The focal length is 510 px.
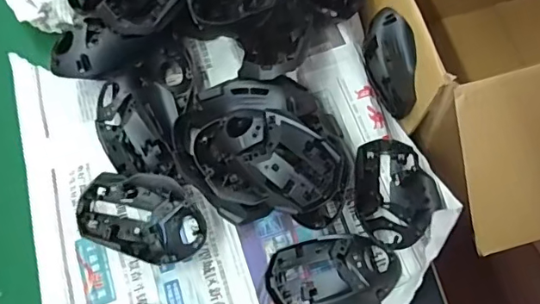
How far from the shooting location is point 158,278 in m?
0.466

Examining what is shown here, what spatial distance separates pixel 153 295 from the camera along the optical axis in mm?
460

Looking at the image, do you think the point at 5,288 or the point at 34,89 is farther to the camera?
the point at 34,89

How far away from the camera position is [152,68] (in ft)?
1.775

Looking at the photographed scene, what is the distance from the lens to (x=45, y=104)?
0.559 m

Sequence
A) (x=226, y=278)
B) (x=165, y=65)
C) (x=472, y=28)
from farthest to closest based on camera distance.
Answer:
(x=472, y=28) > (x=165, y=65) > (x=226, y=278)

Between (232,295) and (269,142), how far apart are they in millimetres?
143

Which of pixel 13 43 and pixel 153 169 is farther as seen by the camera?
pixel 13 43

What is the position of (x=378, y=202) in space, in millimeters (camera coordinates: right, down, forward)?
(102, 48, 468)

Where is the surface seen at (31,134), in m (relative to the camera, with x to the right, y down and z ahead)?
(-0.241, -0.017, 0.547)

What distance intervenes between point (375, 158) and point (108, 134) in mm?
252

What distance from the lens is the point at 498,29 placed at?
913 mm

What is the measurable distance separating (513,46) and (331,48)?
1.722ft

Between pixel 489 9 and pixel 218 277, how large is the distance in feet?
2.530

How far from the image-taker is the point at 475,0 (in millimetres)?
977

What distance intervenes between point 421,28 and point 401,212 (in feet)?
0.580

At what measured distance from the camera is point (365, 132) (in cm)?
50.9

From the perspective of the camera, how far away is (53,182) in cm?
52.1

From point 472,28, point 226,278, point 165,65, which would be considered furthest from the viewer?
point 472,28

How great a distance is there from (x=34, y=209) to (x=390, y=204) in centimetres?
33.8

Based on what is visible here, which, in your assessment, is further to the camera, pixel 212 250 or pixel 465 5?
pixel 465 5

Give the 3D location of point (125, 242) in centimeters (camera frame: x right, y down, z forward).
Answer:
(-12.9, 8.2, 47.4)

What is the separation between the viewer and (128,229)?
0.482 metres
